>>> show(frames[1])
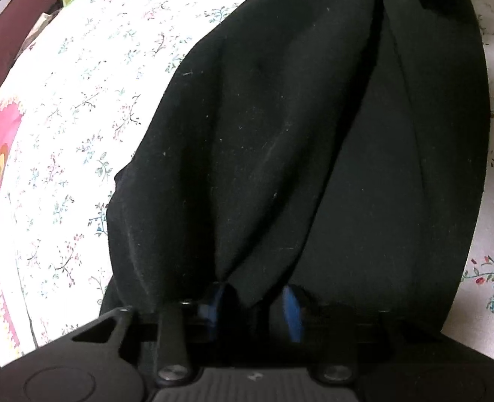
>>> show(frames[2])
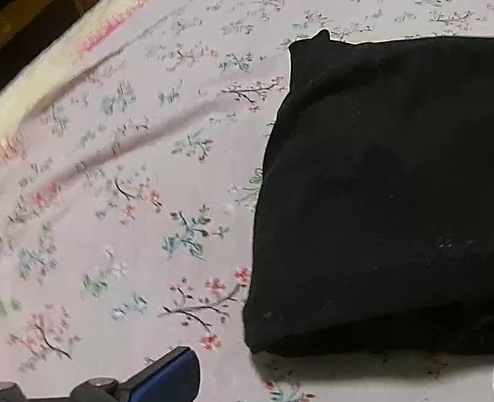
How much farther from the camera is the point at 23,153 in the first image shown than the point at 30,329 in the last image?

8 centimeters.

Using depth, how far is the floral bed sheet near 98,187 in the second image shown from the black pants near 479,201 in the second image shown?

Around 27 centimeters.

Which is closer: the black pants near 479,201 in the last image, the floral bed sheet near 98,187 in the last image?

The black pants.

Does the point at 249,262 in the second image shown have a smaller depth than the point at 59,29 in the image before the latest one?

Yes.

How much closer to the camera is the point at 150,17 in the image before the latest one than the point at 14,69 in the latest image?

62 centimeters.

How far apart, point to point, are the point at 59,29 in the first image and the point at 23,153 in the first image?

Around 35 centimeters.

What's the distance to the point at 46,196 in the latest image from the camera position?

Around 37 centimeters.

